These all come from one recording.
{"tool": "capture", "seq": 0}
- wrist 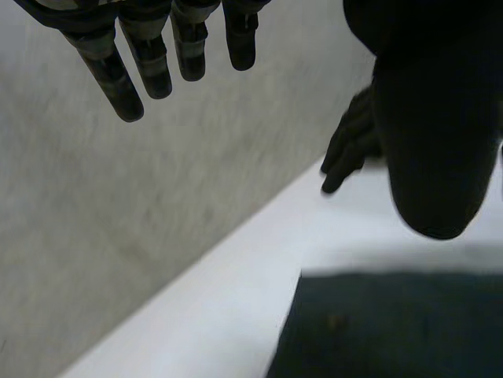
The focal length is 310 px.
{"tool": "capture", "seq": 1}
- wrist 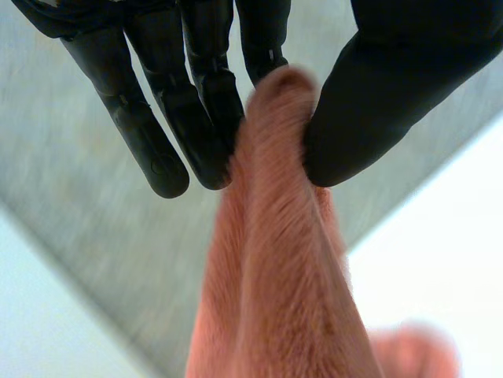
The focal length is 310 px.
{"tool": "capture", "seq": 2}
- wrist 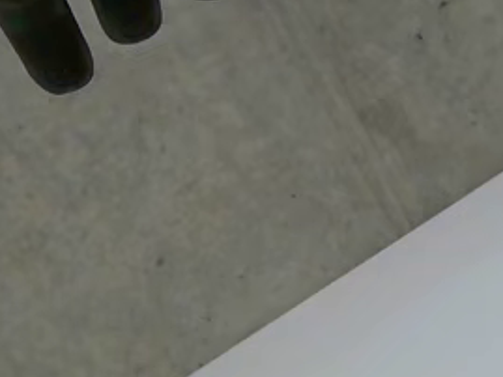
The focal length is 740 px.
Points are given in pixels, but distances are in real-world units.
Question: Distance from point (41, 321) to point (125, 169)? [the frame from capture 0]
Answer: 11.9 inches.

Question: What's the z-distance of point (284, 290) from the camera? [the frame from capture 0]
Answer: 16.6 inches.

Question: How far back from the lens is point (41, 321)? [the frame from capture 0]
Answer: 20.5 inches.

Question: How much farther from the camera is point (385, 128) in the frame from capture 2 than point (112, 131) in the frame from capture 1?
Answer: 6.9 inches.

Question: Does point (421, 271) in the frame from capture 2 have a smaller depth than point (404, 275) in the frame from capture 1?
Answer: No.

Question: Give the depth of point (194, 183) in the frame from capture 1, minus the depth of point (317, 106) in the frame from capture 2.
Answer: -5.9 inches.

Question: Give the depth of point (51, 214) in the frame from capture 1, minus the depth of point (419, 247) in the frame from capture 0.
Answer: 4.9 inches.

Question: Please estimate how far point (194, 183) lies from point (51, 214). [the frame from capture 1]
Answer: 9.2 inches.

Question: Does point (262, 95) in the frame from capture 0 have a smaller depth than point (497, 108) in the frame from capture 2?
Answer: No.

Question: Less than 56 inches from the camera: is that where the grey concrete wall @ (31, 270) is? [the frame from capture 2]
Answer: Yes.

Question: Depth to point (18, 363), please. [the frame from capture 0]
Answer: 19.7 inches.

